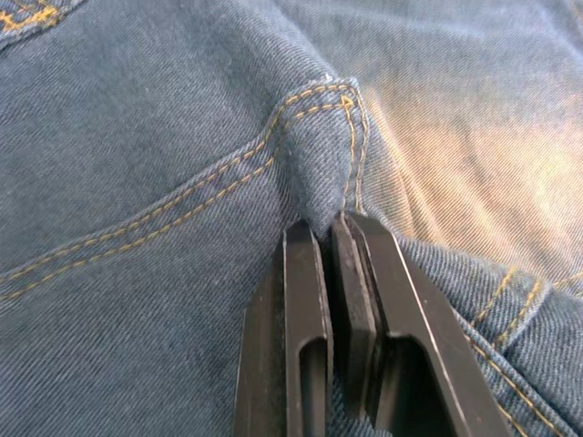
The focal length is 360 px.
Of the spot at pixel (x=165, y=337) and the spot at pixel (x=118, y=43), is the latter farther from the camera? Yes.
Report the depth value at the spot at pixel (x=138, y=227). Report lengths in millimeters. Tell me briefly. 104 mm.
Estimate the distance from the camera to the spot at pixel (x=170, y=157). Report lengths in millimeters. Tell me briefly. I'd estimate 110 mm.
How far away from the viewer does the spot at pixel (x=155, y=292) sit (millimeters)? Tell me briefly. Approximately 96 mm.
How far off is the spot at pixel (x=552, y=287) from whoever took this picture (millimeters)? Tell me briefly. About 90 mm.
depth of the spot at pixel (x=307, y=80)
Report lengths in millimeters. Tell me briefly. I'd estimate 102 mm.
